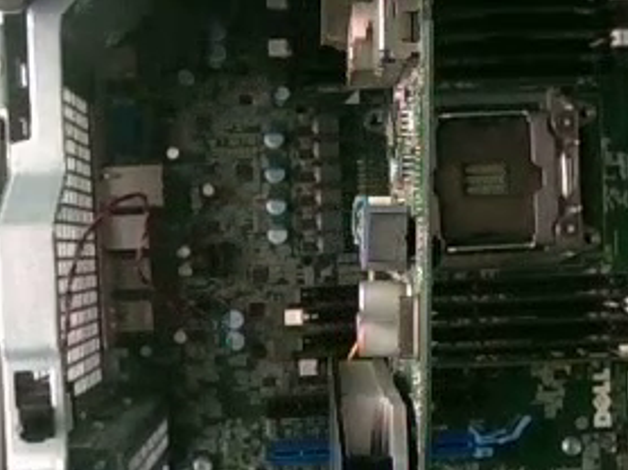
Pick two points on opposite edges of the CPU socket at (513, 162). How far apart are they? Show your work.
Actual size ≈ 6.3 cm
Endpoints: (513, 107), (513, 249)
Apparent size = 249 - 107 = 142 px
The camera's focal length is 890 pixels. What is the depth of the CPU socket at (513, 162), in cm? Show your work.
Distance = focal length · actual size / apparent size = 890 · 6.3 / 142 = 39.5 cm
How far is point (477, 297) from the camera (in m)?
0.393
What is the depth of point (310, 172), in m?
0.390
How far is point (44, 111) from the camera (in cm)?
25.5
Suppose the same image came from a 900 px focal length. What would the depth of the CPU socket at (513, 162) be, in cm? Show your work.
Distance = focal length · actual size / apparent size = 900 · 6.3 / 142 = 39.9 cm
